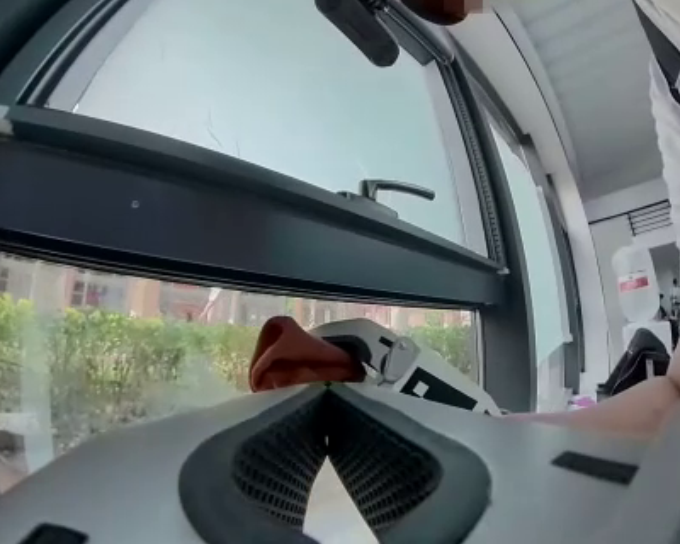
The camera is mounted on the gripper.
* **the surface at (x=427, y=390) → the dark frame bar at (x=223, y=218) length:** 20 centimeters
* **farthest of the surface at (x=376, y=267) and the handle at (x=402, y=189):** the handle at (x=402, y=189)
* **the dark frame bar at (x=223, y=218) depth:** 20 centimeters
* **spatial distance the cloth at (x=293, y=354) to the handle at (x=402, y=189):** 30 centimeters
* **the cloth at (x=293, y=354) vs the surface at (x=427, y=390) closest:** the surface at (x=427, y=390)
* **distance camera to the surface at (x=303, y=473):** 9 centimeters
